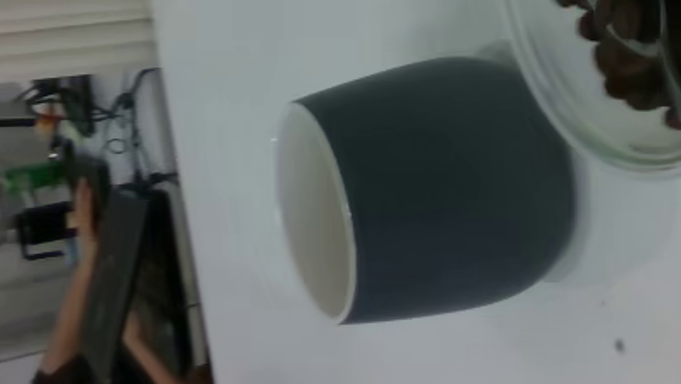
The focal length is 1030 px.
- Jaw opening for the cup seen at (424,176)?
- 11.1 centimeters
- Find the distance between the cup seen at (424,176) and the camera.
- 33.7 centimeters
